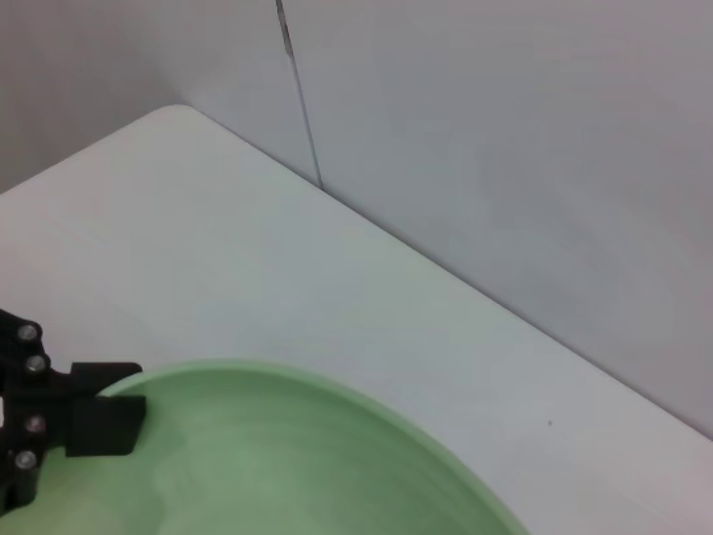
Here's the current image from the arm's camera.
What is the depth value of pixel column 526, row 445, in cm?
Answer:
Approx. 45.5 centimeters.
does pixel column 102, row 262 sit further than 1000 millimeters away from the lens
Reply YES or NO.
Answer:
NO.
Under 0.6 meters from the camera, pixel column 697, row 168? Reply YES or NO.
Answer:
YES.
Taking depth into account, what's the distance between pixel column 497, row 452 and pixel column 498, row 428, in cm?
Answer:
Approx. 1.6 centimeters.
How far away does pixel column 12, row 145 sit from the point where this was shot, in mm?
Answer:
Approx. 1199 millimeters.
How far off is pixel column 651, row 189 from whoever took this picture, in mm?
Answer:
Approx. 378 millimeters.
